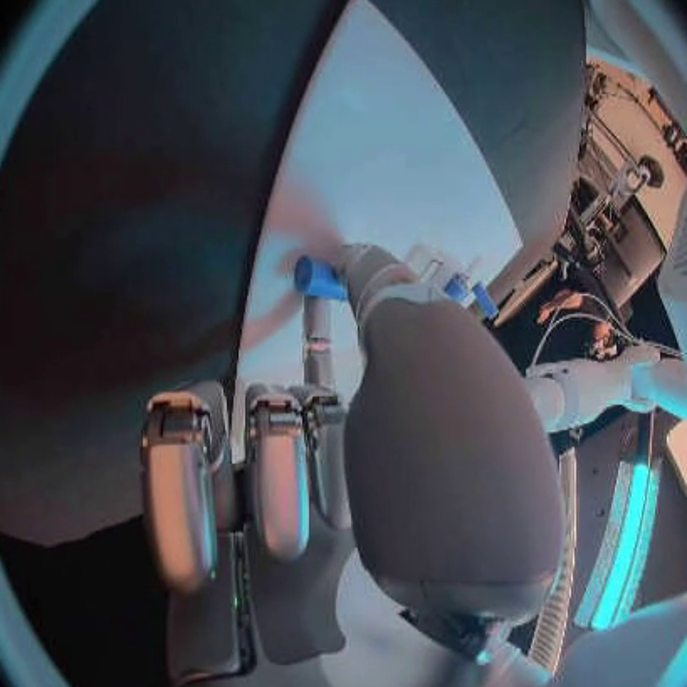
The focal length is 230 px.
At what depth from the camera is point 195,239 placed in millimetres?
78

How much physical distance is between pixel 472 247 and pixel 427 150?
13.4cm

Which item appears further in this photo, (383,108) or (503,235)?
(503,235)

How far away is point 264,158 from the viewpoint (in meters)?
0.07

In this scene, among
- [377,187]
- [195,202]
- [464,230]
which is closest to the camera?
[195,202]

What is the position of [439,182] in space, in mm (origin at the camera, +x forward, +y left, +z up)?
(112, -54, 76)

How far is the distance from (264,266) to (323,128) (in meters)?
0.06

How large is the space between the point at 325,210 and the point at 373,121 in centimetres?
3.7

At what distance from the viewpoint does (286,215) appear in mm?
88

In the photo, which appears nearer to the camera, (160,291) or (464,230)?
(160,291)

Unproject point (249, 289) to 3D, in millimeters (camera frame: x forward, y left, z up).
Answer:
(110, 48, 22)

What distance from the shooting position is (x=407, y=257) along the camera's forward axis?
6.08 inches

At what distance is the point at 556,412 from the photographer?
11.58 inches

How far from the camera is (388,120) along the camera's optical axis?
0.245 feet

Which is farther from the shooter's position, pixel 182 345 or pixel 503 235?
pixel 503 235

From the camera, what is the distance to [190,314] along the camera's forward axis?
0.10 metres

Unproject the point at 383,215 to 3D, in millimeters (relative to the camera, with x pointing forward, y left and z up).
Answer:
(114, -21, 56)

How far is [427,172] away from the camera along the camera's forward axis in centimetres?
10.3

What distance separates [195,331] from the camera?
4.28 inches

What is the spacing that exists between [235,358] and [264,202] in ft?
0.28

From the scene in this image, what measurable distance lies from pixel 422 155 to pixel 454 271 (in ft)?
0.32

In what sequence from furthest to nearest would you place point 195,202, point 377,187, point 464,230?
point 464,230
point 377,187
point 195,202
